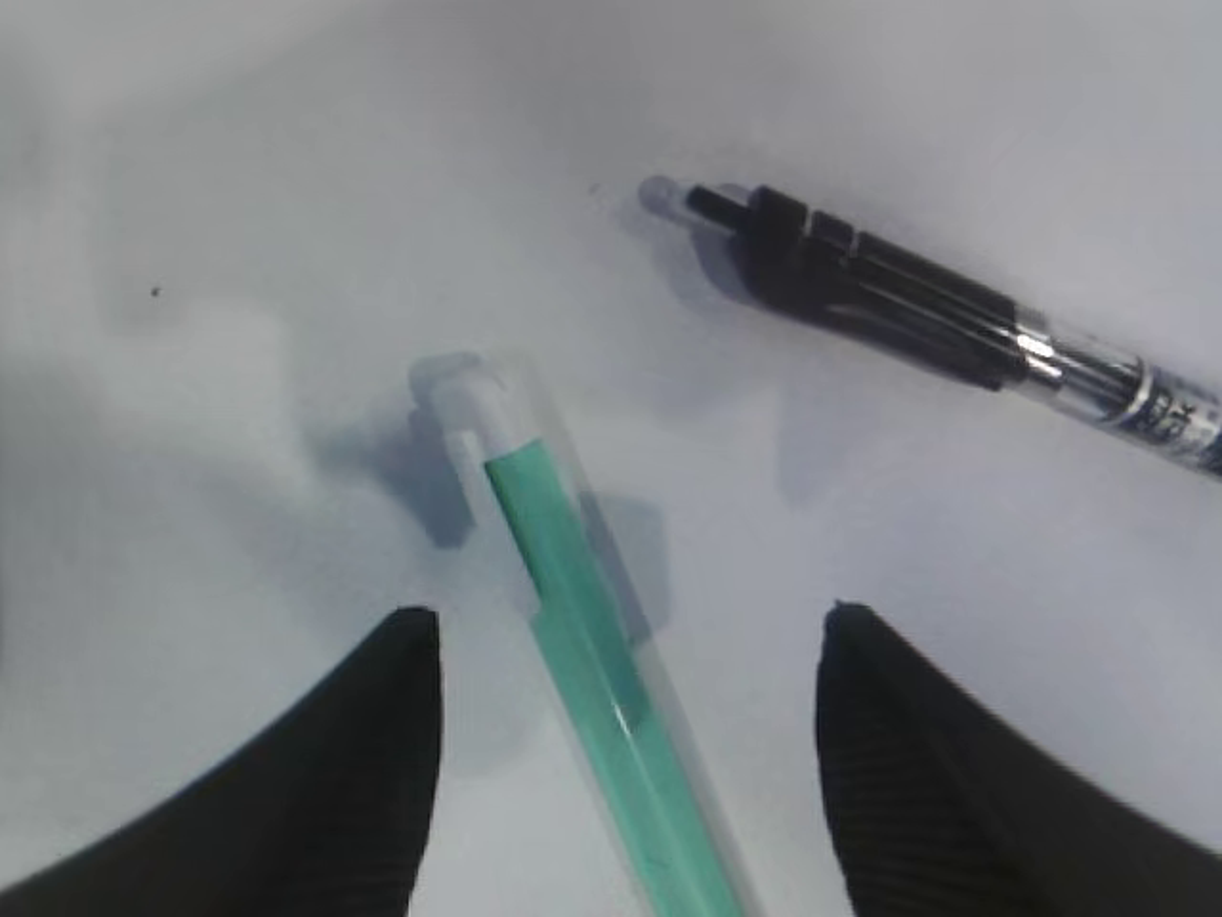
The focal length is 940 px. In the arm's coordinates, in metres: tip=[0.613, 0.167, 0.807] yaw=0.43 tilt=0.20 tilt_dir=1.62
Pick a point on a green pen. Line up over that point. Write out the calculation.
Green pen: at (579, 631)
Spot straight below the gripper: (617, 609)
Error right in the image ≈ -0.006 m
Error up in the image ≈ -0.003 m
Image right, in the arm's axes = (cos(yaw), sin(yaw)) = (cos(0.43), sin(0.43)) = (0.909, 0.417)
Image up, in the arm's axes = (-sin(yaw), cos(yaw)) = (-0.417, 0.909)
Move = error right × image right + error up × image up = -0.006 × (0.909, 0.417) + (-0.003) × (-0.417, 0.909) = (-0.004, -0.005) m
Goal = tip + move = (0.613, 0.167) + (-0.004, -0.005) = (0.609, 0.162) m
Distance to move = √((-0.004)² + (-0.005)²) = 0.006 m
Lined up before moving (within 0.02 m)? 0.006 < 0.02, so yes
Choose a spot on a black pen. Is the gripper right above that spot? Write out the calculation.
Black pen: at (808, 266)
Spot straight below the gripper: (617, 609)
Error right in the image ≈ 0.028 m
Error up in the image ≈ 0.052 m
Image right, in the arm's axes = (cos(yaw), sin(yaw)) = (cos(0.43), sin(0.43)) = (0.909, 0.417)
Image up, in the arm's axes = (-sin(yaw), cos(yaw)) = (-0.417, 0.909)
Move = error right × image right + error up × image up = 0.028 × (0.909, 0.417) + 0.052 × (-0.417, 0.909) = (0.004, 0.059) m
Goal = tip + move = (0.613, 0.167) + (0.004, 0.059) = (0.617, 0.226) m
Distance to move = √(0.004² + 0.059²) = 0.059 m
Lined up (within 0.02 m)? 0.059 ≥ 0.02, so no
